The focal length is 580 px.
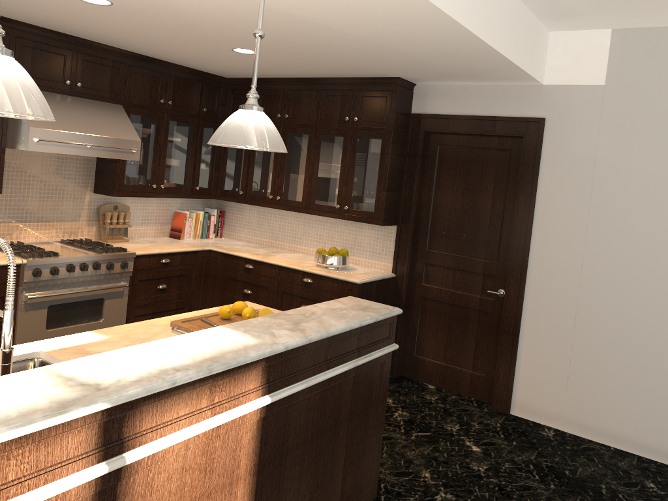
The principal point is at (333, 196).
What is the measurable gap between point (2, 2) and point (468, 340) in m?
4.21

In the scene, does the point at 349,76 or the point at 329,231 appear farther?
the point at 329,231

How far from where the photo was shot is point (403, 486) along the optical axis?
130 inches

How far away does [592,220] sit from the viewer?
167 inches

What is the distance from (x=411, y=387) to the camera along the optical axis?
4.89 metres

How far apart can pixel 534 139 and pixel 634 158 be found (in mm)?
712

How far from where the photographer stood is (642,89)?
4075mm

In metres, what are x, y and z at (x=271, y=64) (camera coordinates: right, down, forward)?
(-0.53, -1.11, 4.86)

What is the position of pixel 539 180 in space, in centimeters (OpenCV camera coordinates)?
(159, -12, 446)

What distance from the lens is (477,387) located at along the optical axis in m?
4.77

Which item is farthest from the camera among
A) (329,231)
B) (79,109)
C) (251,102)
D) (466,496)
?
(329,231)

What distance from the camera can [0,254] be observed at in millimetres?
4157

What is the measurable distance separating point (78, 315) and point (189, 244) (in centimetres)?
130

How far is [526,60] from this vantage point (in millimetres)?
4022

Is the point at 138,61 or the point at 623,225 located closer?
the point at 623,225

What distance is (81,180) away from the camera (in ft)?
16.5

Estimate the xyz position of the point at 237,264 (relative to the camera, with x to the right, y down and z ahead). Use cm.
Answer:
(-90, 64, 536)

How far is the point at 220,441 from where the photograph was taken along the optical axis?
1.95 meters

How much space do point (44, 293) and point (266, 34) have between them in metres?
2.46

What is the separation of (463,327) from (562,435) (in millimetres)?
1076

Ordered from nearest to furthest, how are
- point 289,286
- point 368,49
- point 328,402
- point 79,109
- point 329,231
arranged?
1. point 328,402
2. point 368,49
3. point 79,109
4. point 289,286
5. point 329,231

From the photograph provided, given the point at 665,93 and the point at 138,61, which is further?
the point at 138,61

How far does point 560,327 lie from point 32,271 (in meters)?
3.87
